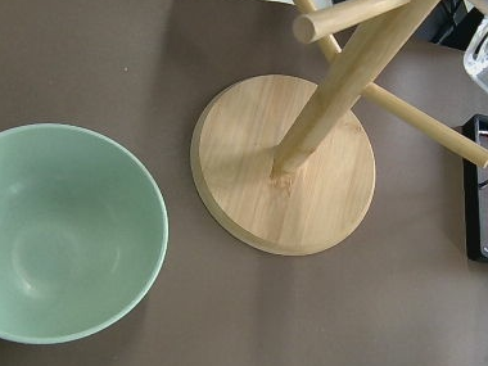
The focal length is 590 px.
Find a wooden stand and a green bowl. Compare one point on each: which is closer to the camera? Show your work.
Wooden stand: at (281, 159), depth ≈ 44.1 cm
Green bowl: at (45, 226), depth ≈ 38.8 cm
Depths: 38.8 < 44.1
Answer: green bowl
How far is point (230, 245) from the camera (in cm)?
43.5
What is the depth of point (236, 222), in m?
0.431
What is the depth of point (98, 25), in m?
0.462
